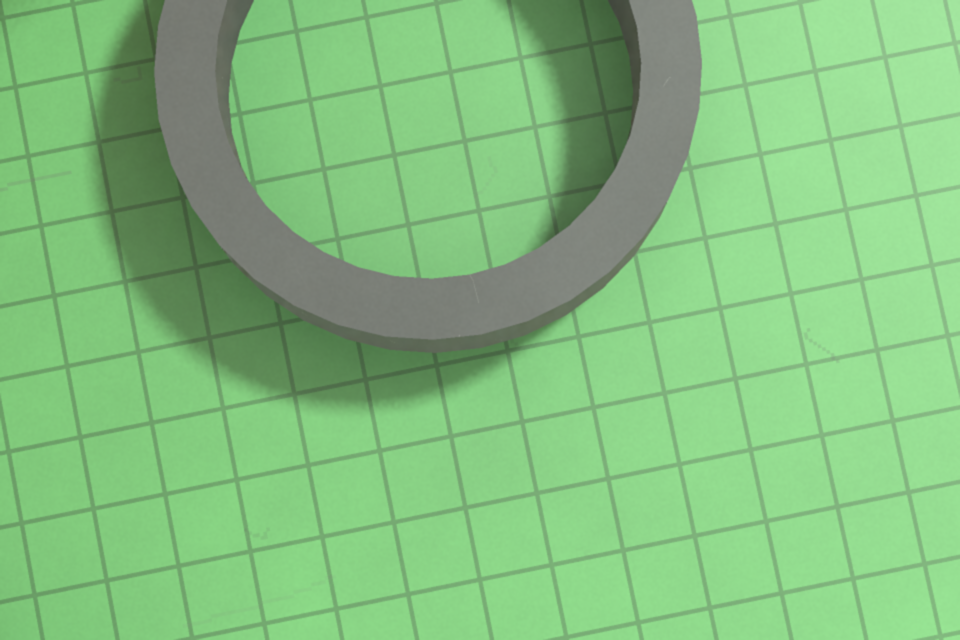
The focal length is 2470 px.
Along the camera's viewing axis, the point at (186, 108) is 43.9 cm out.
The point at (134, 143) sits 46.3 cm from the camera.
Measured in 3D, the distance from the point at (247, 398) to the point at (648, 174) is 8.6 cm.
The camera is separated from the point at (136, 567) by 45.4 cm.
